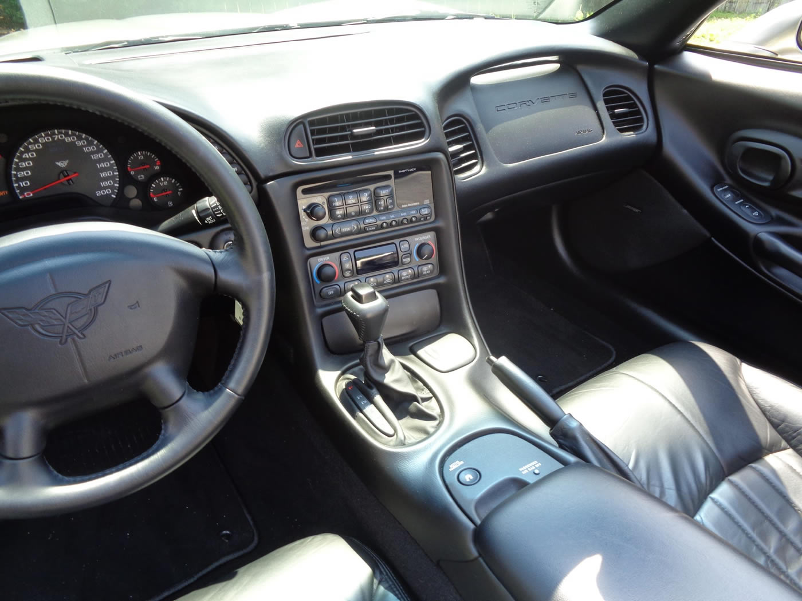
**From where this photo was taken, how far away is the parking brake lever at x=559, y=420?**
About 112 cm.

**Compare the climate control panel at x=374, y=265 with the black floor mat at x=537, y=335: which one is closer to the camera?**
The climate control panel.

**What depth does the camera see the surface at x=766, y=513 at?**
About 114 cm.

**What distance separates the black floor mat at x=537, y=335 from the parking brake lever at x=559, y=420?**
About 76 cm.

**i need the depth for the radio head unit at x=364, y=204**
About 126 cm.

